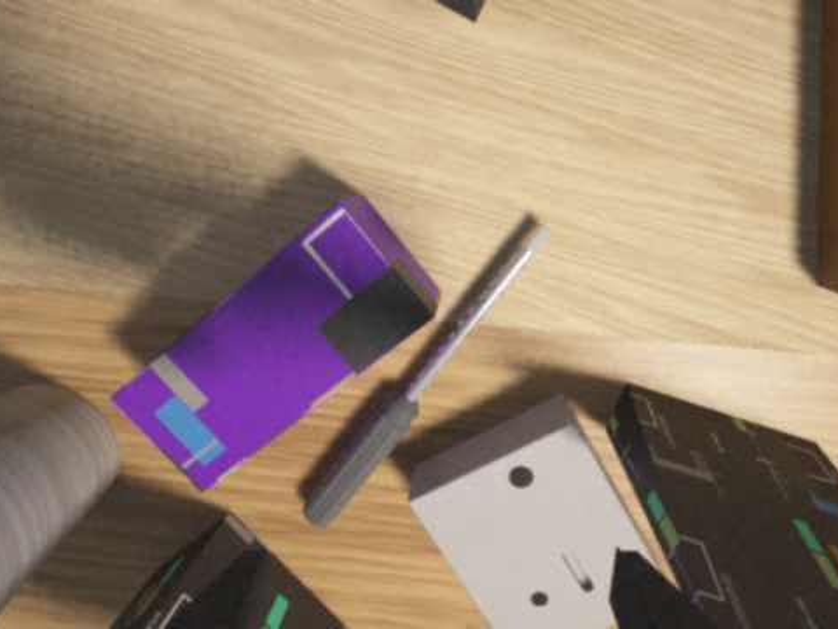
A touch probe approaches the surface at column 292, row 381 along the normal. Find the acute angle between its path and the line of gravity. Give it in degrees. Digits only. 0
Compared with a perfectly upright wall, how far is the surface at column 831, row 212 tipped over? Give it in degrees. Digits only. 0
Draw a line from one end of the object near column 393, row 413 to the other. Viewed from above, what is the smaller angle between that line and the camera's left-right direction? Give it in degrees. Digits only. 54
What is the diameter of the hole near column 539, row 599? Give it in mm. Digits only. 7
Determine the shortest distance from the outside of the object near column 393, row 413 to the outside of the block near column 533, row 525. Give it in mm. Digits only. 14
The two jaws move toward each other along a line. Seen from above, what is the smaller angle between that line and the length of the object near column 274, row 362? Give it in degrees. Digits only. 39
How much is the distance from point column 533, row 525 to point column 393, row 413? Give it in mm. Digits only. 66
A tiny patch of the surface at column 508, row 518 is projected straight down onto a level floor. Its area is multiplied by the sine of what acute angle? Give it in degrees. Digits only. 90
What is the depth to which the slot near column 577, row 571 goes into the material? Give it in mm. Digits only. 4
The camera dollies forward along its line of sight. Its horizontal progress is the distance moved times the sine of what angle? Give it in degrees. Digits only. 17
